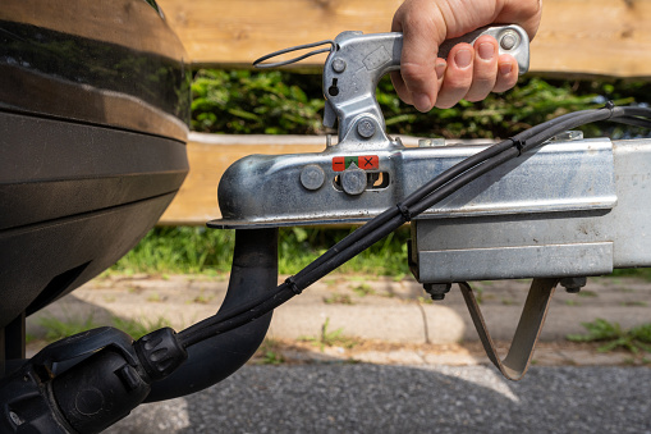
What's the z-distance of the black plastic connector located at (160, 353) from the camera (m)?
The black plastic connector located at (160, 353) sits about 0.608 m away.

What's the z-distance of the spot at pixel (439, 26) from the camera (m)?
The spot at pixel (439, 26) sits about 0.655 m away.

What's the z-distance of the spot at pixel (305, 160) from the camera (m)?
The spot at pixel (305, 160) sits about 0.648 m away.

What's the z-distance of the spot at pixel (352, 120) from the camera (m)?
The spot at pixel (352, 120) sits about 0.677 m away.

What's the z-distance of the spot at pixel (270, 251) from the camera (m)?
The spot at pixel (270, 251) sits about 0.701 m away.

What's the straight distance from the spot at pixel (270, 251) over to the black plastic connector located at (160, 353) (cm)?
It comes to 13.4 cm.

